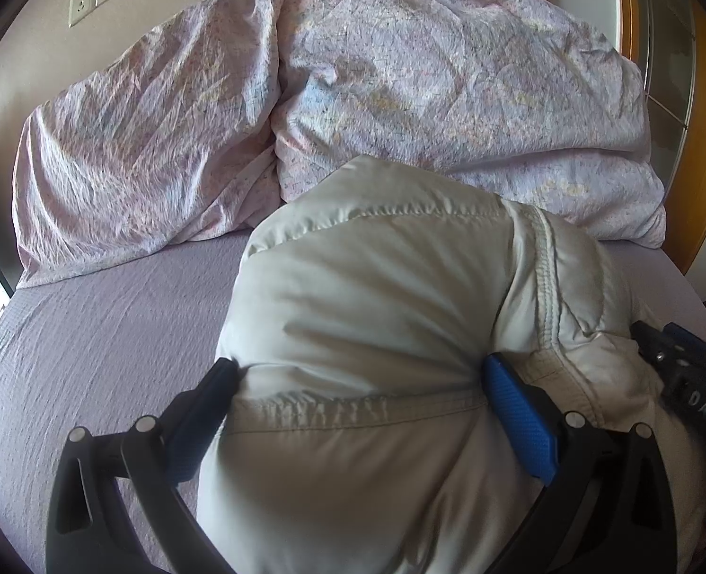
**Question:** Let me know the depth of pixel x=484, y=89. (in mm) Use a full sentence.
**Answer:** Pixel x=484, y=89 has a depth from the camera of 211 mm.

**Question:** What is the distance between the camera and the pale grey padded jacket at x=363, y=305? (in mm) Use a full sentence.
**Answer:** Seen from the camera, the pale grey padded jacket at x=363, y=305 lies at a depth of 95 mm.

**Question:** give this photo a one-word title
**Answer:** bedding

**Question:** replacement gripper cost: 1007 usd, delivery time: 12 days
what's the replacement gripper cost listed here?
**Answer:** 1007 usd

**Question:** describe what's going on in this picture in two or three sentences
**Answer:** a pale, padded piece of clothing or bedding is bunched up on a light purple sheet, with pillows in pastel patterned covers behind it. two dark gripper fingers with blue pads are pressed into the padded fabric from either side. there's a beige wall behind the pillows and some wood trim on the right.

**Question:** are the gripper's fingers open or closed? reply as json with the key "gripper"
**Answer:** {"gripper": "open"}

